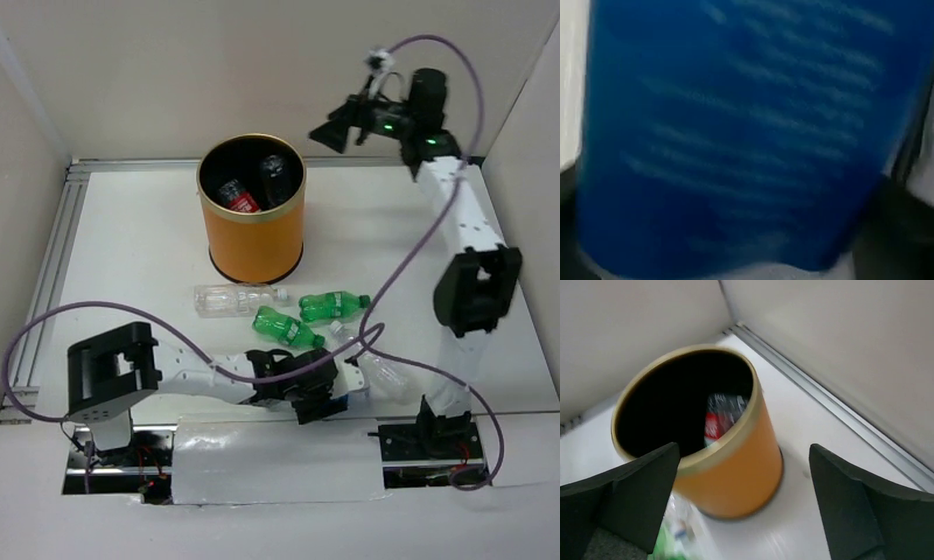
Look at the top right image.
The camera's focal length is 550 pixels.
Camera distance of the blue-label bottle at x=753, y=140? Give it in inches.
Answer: Roughly 3.7 in from the viewpoint.
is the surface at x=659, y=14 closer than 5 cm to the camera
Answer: no
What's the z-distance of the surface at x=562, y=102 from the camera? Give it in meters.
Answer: 0.154 m, roughly.
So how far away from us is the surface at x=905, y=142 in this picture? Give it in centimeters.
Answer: 14.7 cm from the camera.
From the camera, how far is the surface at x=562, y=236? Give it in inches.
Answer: Looks like 4.2 in.
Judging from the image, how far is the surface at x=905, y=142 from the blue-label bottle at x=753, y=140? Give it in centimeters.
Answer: 6.7 cm or so.
